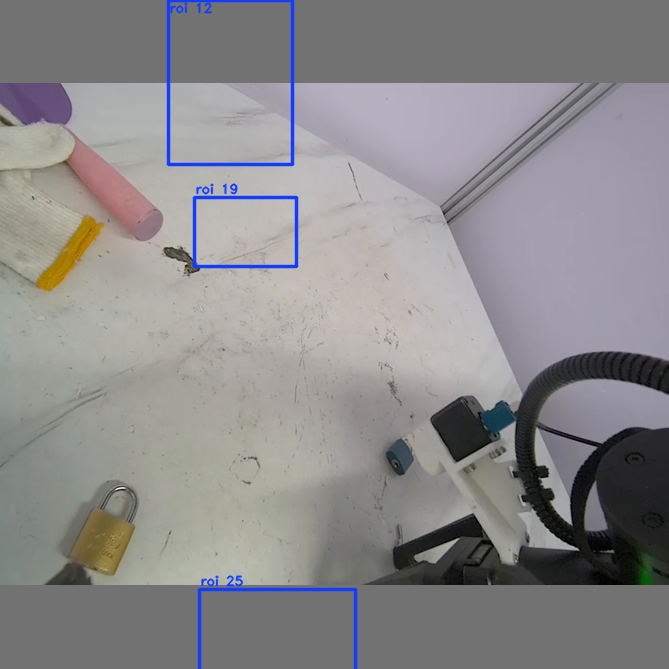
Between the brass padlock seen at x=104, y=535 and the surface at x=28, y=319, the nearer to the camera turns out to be the brass padlock seen at x=104, y=535.
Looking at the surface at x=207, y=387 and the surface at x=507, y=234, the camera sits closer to the surface at x=207, y=387.
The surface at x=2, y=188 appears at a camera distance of 24.6 centimetres.
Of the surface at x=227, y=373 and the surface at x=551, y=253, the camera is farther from the surface at x=551, y=253.
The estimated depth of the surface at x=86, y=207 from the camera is 28.9 centimetres.
